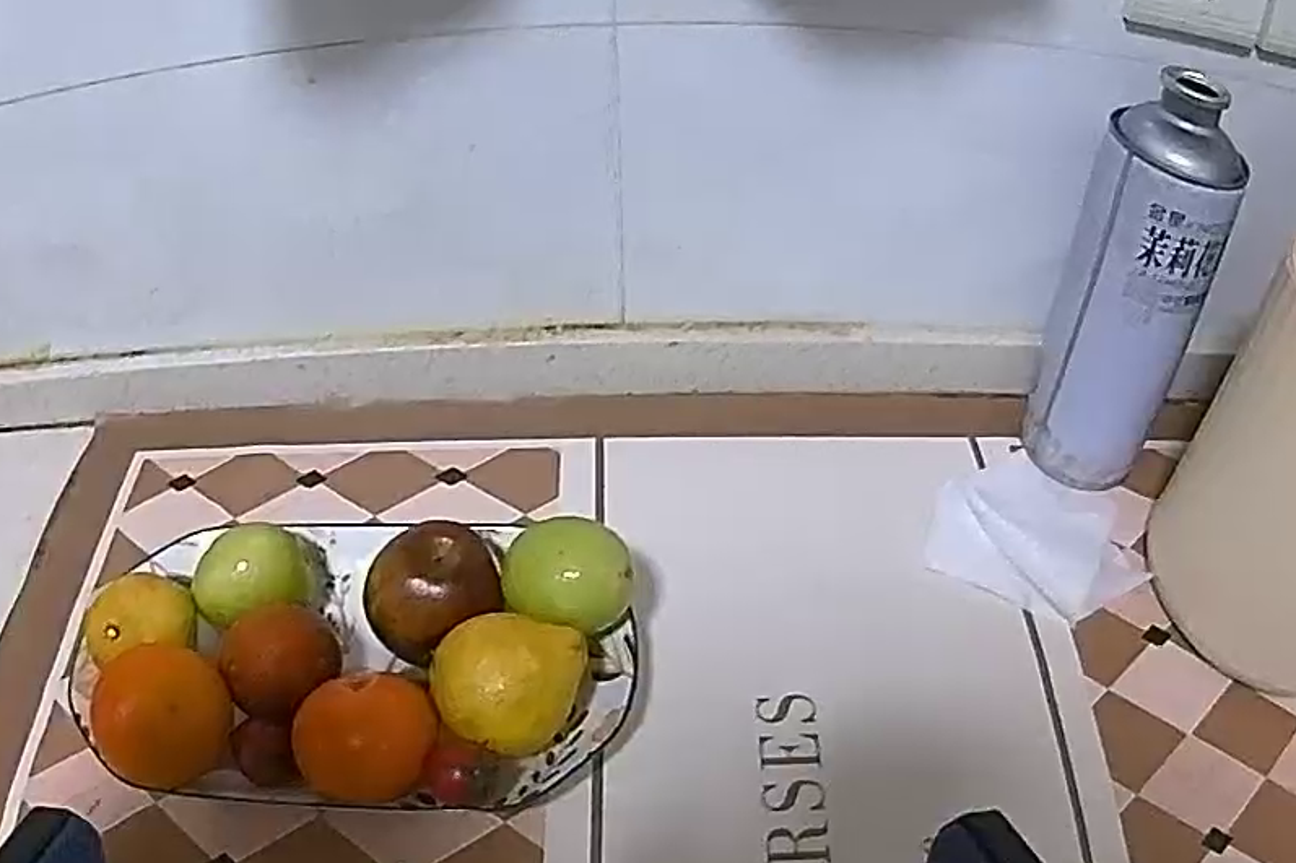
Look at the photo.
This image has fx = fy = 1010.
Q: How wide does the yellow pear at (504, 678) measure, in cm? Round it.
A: around 6 cm
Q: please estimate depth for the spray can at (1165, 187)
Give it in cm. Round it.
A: around 38 cm
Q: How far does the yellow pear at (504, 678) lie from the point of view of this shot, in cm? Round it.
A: around 40 cm
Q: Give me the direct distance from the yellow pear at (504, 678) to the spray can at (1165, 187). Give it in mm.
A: around 378 mm
